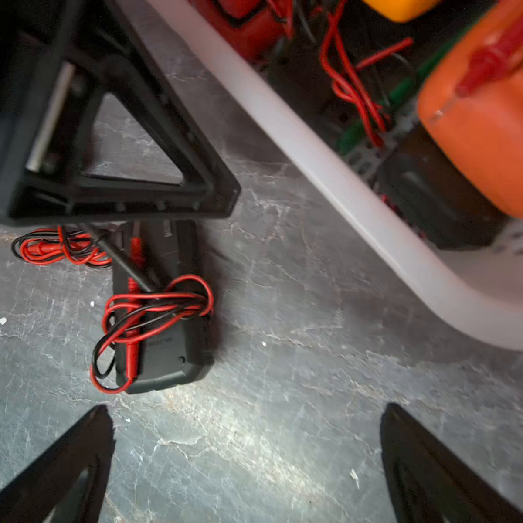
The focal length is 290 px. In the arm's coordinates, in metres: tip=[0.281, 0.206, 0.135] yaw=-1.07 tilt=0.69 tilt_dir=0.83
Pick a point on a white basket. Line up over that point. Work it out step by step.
White basket: pixel (349, 194)
Spot straight below the gripper: (288, 364)
Error right in the image ≈ 0.039 m
Error up in the image ≈ 0.075 m
Image right, in the arm's axes = (cos(yaw), sin(yaw)) = (cos(-1.07), sin(-1.07)) = (0.480, -0.877)
Image up, in the arm's axes = (-sin(yaw), cos(yaw)) = (0.877, 0.480)
Move = error right * image right + error up * image up = 0.039 * (0.480, -0.877) + 0.075 * (0.877, 0.480) = (0.084, 0.002) m
Target = tip + move = (0.281, 0.206) + (0.084, 0.002) = (0.365, 0.208) m
Distance to move = sqrt(0.084^2 + 0.002^2) = 0.084 m
Lined up before the move (within 0.02 m)? 0.084 >= 0.02, so no
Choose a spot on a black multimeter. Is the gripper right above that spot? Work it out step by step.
Black multimeter: pixel (163, 334)
Spot straight below the gripper: (288, 364)
Error right in the image ≈ -0.077 m
Error up in the image ≈ 0.020 m
Image right, in the arm's axes = (cos(yaw), sin(yaw)) = (cos(-1.07), sin(-1.07)) = (0.480, -0.877)
Image up, in the arm's axes = (-sin(yaw), cos(yaw)) = (0.877, 0.480)
Move = error right * image right + error up * image up = -0.077 * (0.480, -0.877) + 0.020 * (0.877, 0.480) = (-0.019, 0.077) m
Target = tip + move = (0.281, 0.206) + (-0.019, 0.077) = (0.262, 0.283) m
Distance to move = sqrt((-0.019)^2 + 0.077^2) = 0.079 m
Lined up (within 0.02 m)? 0.079 >= 0.02, so no
